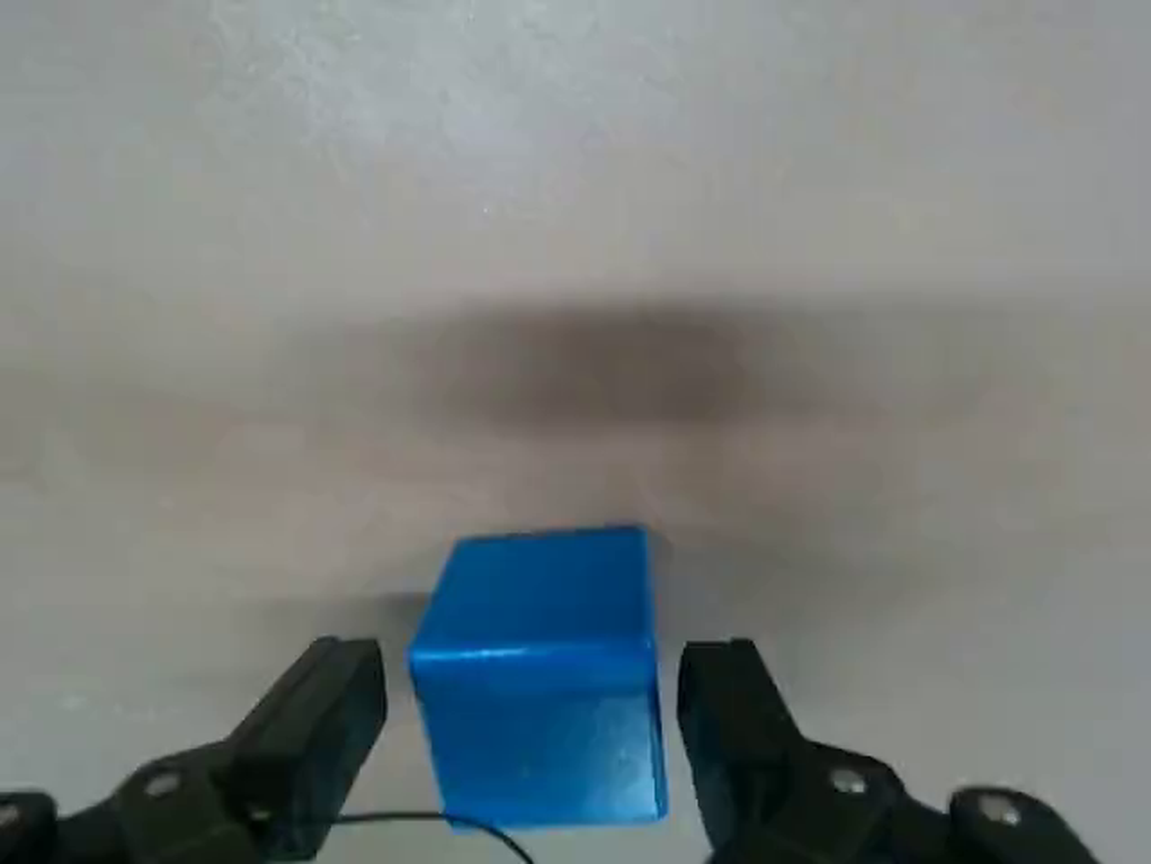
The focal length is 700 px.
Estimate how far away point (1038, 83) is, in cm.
14.1
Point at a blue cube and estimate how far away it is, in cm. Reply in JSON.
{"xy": [533, 665], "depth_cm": 13.3}
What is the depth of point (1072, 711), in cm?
19.3
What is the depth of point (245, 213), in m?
0.156
